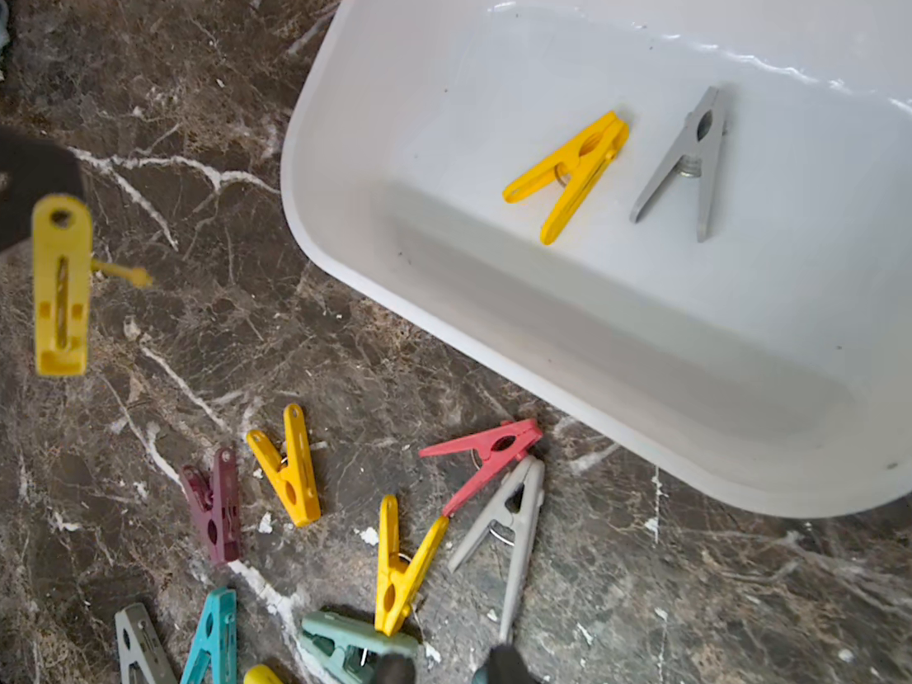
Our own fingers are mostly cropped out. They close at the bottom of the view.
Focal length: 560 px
Question: Need to know: does aligning with the grey clothespin @ (693, 153) require a leftward move of the jaws? True or false?
Answer: false

Question: How big a vertical shift, in the end effector's frame, aims the gripper at the grey clothespin @ (693, 153) (cm)? Answer in a sentence.
Answer: I'd say 6 cm up.

Question: Is the teal clothespin @ (215, 628) leftward or rightward of the gripper? Answer in a sentence.
Answer: For the teal clothespin @ (215, 628), it's left.

Question: After a 20 cm push forward along its pointing axis, is the end effector still shy of the teal clothespin @ (215, 628)? True or false?
Answer: false

Question: I need the approach-axis distance from the fingertips to the grey clothespin @ (693, 153). Report lengths in cm. Tell me briefly.
Answer: Approximately 17 cm.

